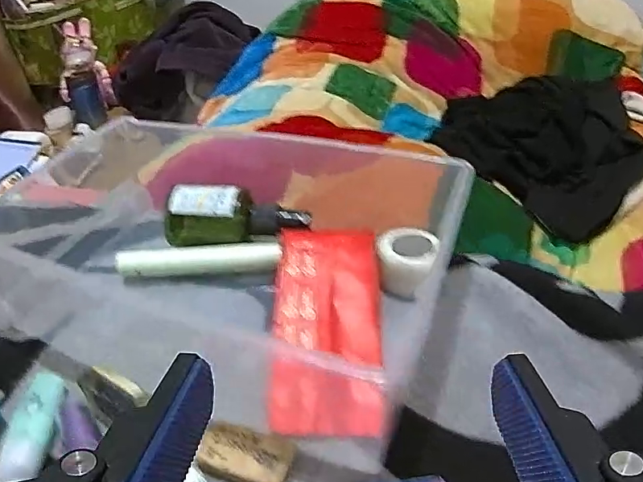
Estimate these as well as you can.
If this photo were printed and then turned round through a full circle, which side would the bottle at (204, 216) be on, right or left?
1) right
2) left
2) left

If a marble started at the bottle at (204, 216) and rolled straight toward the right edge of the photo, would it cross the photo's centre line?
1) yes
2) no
1) yes

